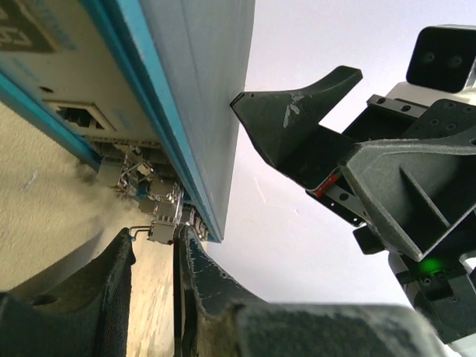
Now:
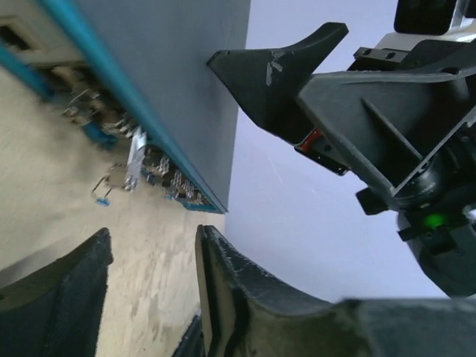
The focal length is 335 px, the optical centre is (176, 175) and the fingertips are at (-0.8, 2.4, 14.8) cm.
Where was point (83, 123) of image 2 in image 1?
[131, 190]
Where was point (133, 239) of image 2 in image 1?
[142, 282]
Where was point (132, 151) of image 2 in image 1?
[175, 218]
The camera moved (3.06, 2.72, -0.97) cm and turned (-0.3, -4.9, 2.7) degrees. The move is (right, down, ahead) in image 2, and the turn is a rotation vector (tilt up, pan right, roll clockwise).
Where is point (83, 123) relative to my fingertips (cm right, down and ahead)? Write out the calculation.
In image 1: (131, 190)
Lens distortion: small
With the camera's turn undone = (131, 190) rotated by (0.3, 4.9, -2.7) degrees = (161, 190)
Shift in x = 161 - 83 = 78 px
Pixels from centre = 161 - 176 = -15 px
Depth = (focal length * move right - pixels from centre * move ahead) / shift = (335 * 3.06 - (-15) * (-0.97)) / 78 = (1025.1 - 14.55) / 78 = 1010.55 / 78 = 13.0 cm
Right of the camera = (x - centre x) * depth / focal length = (83 - 176) * 13.0 / 335 = -3.6 cm
Down from the camera = (y - centre y) * depth / focal length = (123 - 175) * 13.0 / 335 = -2.0 cm
From the fingertips = (right, down, depth) - fingertips = (-3.6, -2.0, 13.0) - (-0.8, 2.4, 14.8) = (-2.8, -4.4, -1.8) cm
Between the fingers? no
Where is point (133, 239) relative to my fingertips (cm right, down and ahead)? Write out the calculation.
In image 1: (142, 282)
Lens distortion: small
With the camera's turn undone = (142, 282) rotated by (0.3, 4.9, -2.7) degrees = (176, 280)
Shift in x = 176 - 133 = 43 px
Pixels from centre = 176 - 176 = 0 px
Depth = (focal length * move right - pixels from centre * move ahead) / shift = (335 * 3.06 - 0 * (-0.97)) / 43 = (1025.1 - 0) / 43 = 1025.1 / 43 = 23.8 cm
Right of the camera = (x - centre x) * depth / focal length = (133 - 176) * 23.8 / 335 = -3.1 cm
Down from the camera = (y - centre y) * depth / focal length = (239 - 175) * 23.8 / 335 = 4.5 cm
From the fingertips = (right, down, depth) - fingertips = (-3.1, 4.5, 23.8) - (-0.8, 2.4, 14.8) = (-2.3, 2.1, 9.0) cm
Between the fingers? no
